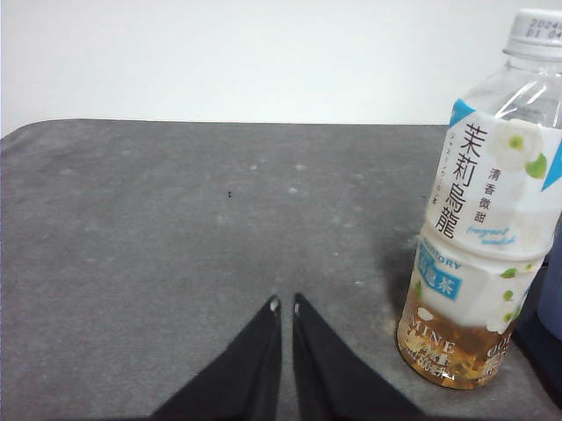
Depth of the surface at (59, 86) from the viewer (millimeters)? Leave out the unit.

671

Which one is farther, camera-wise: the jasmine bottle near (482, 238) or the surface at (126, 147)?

surface at (126, 147)

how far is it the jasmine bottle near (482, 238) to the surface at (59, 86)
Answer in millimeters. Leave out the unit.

708

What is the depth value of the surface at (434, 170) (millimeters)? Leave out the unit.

552

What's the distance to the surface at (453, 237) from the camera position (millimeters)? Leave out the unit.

208

